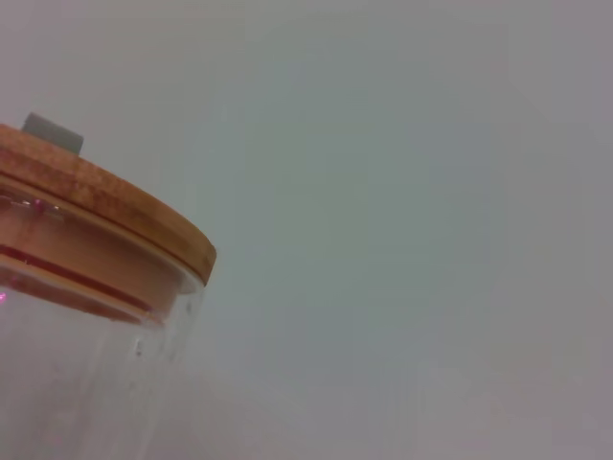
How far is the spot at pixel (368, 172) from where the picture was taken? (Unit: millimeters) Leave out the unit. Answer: 362
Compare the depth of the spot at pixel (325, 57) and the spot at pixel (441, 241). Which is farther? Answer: spot at pixel (325, 57)
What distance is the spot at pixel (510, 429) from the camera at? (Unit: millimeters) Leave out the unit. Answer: 303
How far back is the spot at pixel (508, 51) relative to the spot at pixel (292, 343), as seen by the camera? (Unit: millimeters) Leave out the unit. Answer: 54
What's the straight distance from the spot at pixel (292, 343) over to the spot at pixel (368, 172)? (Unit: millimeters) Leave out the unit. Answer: 116
